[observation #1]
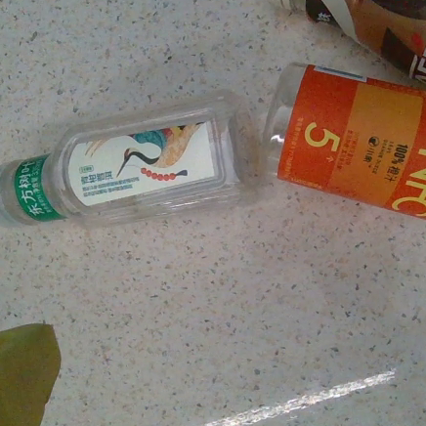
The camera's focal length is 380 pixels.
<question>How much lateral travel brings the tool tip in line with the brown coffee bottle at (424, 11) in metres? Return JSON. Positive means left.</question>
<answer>{"left_m": -0.076}</answer>
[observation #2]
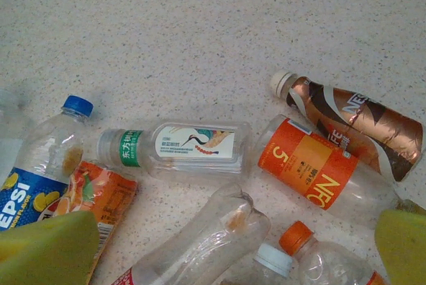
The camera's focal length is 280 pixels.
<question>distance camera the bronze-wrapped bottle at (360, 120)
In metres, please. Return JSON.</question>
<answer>{"estimate_m": 0.258}</answer>
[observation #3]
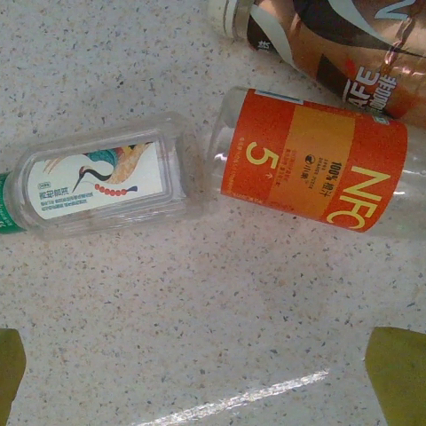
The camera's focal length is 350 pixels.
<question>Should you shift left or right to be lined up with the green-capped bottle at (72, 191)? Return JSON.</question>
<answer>{"estimate": "left"}</answer>
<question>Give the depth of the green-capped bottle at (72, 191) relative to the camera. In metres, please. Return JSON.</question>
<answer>{"estimate_m": 0.184}</answer>
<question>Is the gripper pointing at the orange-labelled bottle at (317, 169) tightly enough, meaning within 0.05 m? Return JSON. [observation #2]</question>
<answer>{"estimate": false}</answer>
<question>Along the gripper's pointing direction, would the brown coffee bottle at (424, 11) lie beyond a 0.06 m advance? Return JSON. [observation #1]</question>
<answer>{"estimate": true}</answer>
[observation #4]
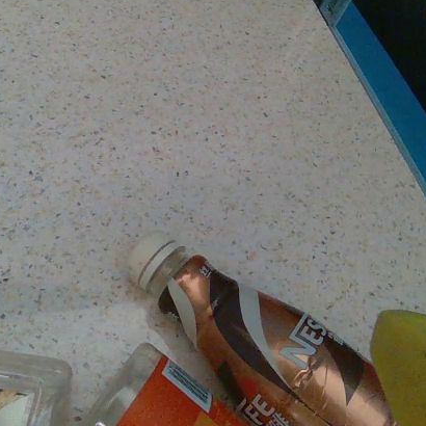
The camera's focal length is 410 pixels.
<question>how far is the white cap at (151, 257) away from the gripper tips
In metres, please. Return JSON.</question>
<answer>{"estimate_m": 0.124}</answer>
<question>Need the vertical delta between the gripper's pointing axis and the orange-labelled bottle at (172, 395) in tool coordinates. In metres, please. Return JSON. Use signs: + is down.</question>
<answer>{"down_m": 0.075}</answer>
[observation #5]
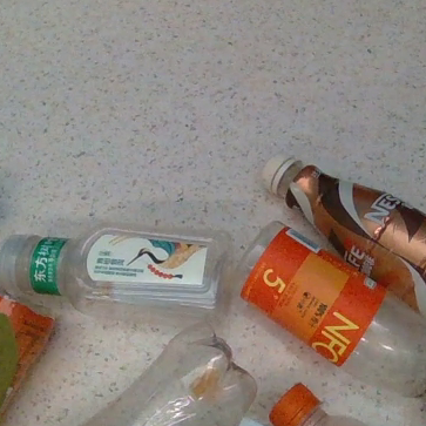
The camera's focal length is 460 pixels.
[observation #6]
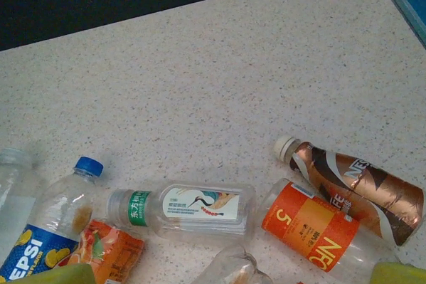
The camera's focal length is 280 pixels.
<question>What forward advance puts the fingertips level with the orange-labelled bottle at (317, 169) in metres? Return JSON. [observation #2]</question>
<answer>{"estimate_m": 0.133}</answer>
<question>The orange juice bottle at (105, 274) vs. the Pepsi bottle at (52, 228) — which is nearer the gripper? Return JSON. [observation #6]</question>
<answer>{"estimate": "orange juice bottle"}</answer>
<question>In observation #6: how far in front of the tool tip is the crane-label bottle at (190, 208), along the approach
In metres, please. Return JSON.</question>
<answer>{"estimate_m": 0.163}</answer>
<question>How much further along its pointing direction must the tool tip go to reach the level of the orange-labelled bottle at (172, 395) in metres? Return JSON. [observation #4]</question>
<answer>{"estimate_m": 0.038}</answer>
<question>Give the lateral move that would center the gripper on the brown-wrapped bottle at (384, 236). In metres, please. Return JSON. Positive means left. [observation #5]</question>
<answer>{"left_m": -0.095}</answer>
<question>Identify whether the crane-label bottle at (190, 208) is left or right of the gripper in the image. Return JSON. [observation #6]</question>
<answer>{"estimate": "left"}</answer>
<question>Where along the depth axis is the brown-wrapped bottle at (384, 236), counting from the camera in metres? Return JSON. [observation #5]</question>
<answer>{"estimate_m": 0.294}</answer>
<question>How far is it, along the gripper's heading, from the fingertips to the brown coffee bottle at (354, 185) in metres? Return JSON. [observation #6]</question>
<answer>{"estimate_m": 0.165}</answer>
